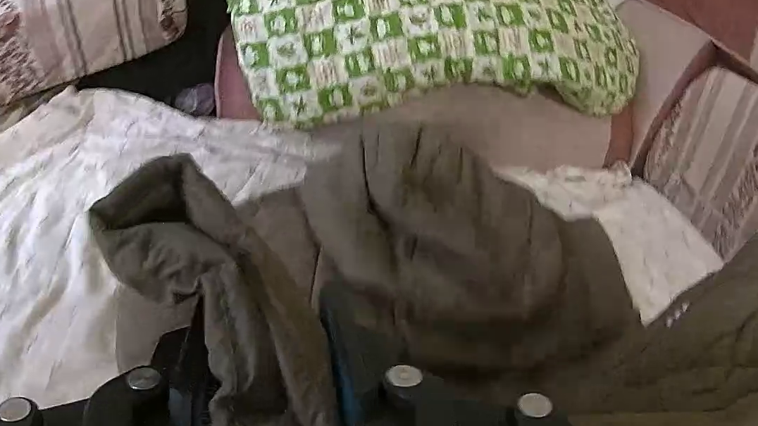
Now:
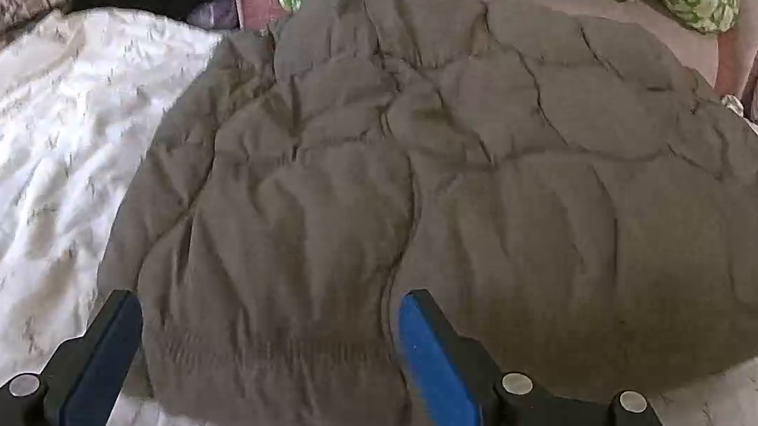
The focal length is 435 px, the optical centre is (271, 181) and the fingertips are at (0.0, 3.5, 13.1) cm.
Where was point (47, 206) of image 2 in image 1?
[92, 254]
